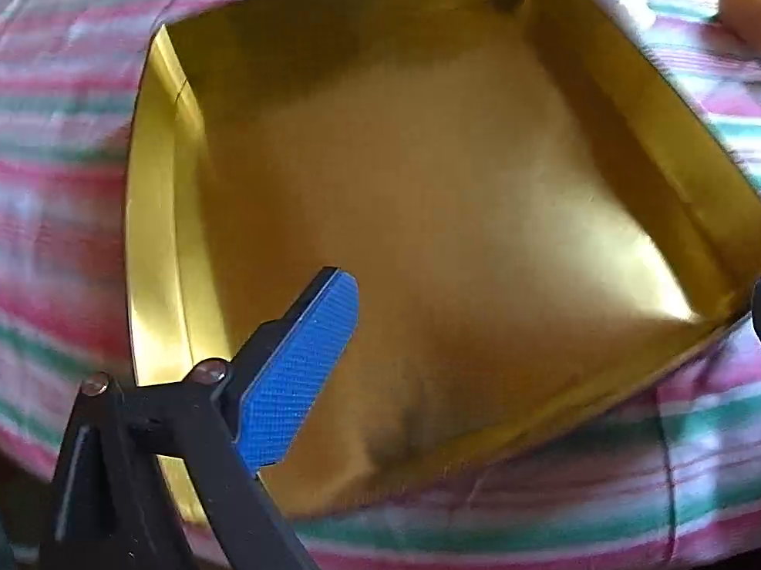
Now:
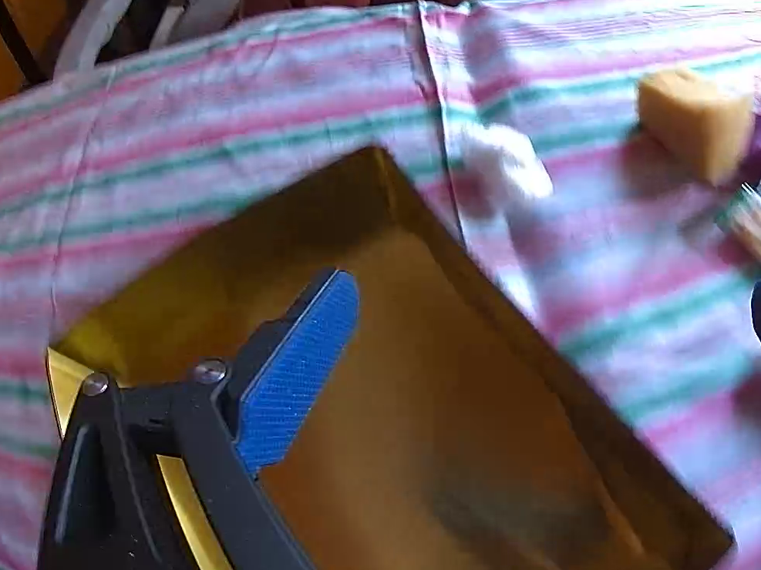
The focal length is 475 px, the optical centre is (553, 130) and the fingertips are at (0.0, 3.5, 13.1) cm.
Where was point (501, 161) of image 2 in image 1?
out of view
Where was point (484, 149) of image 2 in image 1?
out of view
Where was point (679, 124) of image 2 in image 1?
[751, 10]
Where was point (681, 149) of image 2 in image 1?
[750, 32]
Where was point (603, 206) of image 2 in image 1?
[686, 49]
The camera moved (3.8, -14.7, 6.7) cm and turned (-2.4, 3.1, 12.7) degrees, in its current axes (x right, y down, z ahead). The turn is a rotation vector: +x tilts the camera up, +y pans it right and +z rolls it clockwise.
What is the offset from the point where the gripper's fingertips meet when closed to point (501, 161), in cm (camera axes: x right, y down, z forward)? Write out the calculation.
Same point in image 1: out of view, so can't triangulate
Depth by eye ≈ 28.5 cm
Right of the camera = (x - centre x) × depth / focal length = (501 - 553) × 28.5 / 475 = -3.1 cm
Down from the camera = (y - centre y) × depth / focal length = (161 - 130) × 28.5 / 475 = 1.9 cm
Offset = (right, down, depth) - fingertips = (-3.1, 1.9, 28.5) - (0.0, 3.5, 13.1) = (-3.1, -1.6, 15.4) cm
Between the fingers? no
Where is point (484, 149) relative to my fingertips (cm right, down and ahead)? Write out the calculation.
Same point in image 1: out of view, so can't triangulate
Depth by eye ≈ 29.2 cm
Right of the camera = (x - centre x) × depth / focal length = (484 - 553) × 29.2 / 475 = -4.2 cm
Down from the camera = (y - centre y) × depth / focal length = (149 - 130) × 29.2 / 475 = 1.2 cm
Offset = (right, down, depth) - fingertips = (-4.2, 1.2, 29.2) - (0.0, 3.5, 13.1) = (-4.2, -2.3, 16.1) cm
Between the fingers? no
